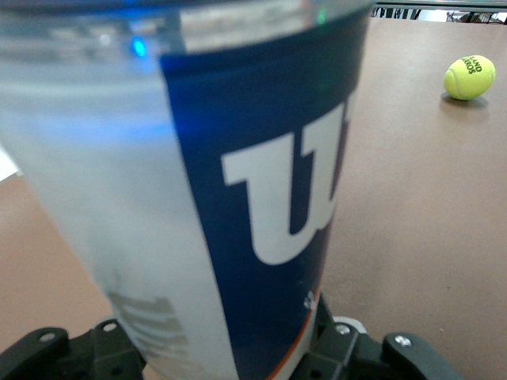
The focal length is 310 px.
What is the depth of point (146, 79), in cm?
6.4
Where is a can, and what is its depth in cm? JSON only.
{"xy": [238, 158], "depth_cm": 6.9}
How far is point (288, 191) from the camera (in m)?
0.077
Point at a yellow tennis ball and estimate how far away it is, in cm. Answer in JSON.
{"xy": [469, 77], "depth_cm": 46.0}
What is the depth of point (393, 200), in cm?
32.2
